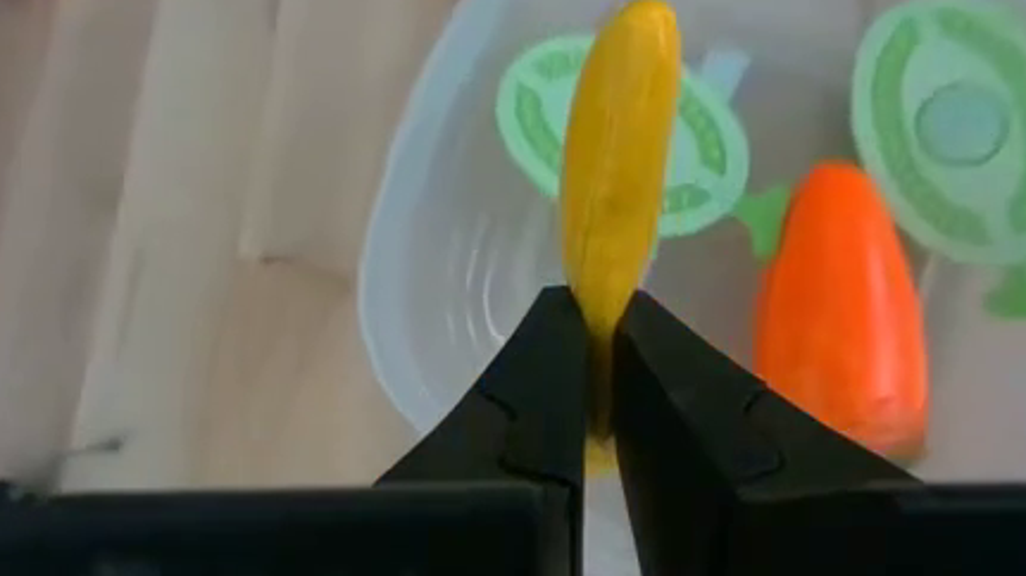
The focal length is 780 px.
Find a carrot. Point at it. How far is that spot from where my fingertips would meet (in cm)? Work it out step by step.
Where the fingertips would meet: pixel (616, 323), depth ≈ 10.9 cm
Carrot: pixel (841, 358), depth ≈ 17.1 cm
Forward = object depth - fingertip depth = 17.1 - 10.9 = 6.2 cm
Right of the fingertips ≈ 5.6 cm
Down from the fingertips ≈ 1.8 cm
Straight-line distance = √(forward² + right² + down²) = √(6.2² + 5.6² + 1.8²) = 8.5 cm
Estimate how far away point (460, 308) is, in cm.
23.3
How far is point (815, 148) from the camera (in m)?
0.22
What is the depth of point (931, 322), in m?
0.21
